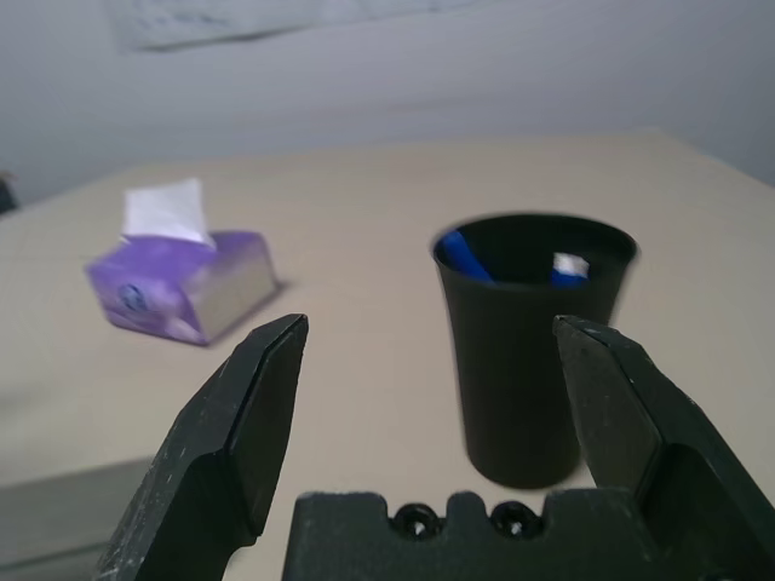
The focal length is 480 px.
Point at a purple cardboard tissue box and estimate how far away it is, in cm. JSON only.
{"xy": [176, 289], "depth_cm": 35.4}
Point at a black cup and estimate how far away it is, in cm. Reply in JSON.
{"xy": [517, 423], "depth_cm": 20.6}
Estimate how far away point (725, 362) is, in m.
0.295
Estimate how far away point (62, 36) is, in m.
1.466
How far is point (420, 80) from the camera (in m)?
1.381
